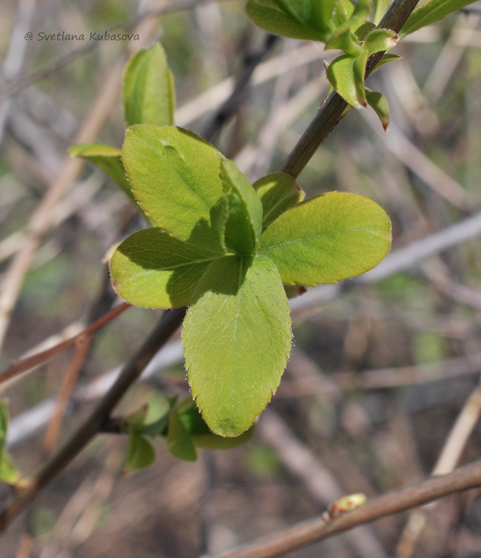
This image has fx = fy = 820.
sensor-to-rosette of leaves located at (233,263) distance (mm) = 140
distance between the spot at pixel (147,65) and the spot at pixel (272,313) (mm) = 64
depth at the spot at pixel (147,65) (mm) = 169
estimated depth of the green leaf located at (235,341) (mm) = 136
the spot at pixel (272,313) camera depth (mm) = 136
the spot at pixel (159,144) distance from lens (mm) = 134
the spot at pixel (189,212) depth (mm) = 139
